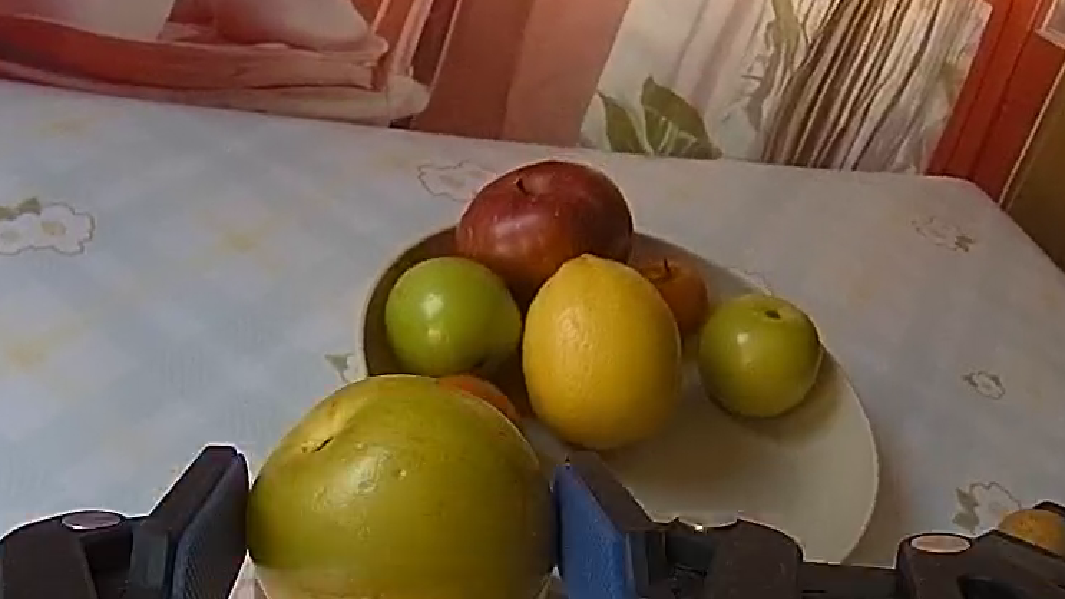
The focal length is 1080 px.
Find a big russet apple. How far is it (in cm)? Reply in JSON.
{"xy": [539, 215], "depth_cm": 37.9}
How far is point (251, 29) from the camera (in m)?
0.599
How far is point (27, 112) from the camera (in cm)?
47.0
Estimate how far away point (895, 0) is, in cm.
66.0
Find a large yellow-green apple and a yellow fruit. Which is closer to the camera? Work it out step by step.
Large yellow-green apple: pixel (403, 506), depth ≈ 13.2 cm
Yellow fruit: pixel (602, 333), depth ≈ 33.6 cm
Depths: 13.2 < 33.6
Closer to the camera: large yellow-green apple
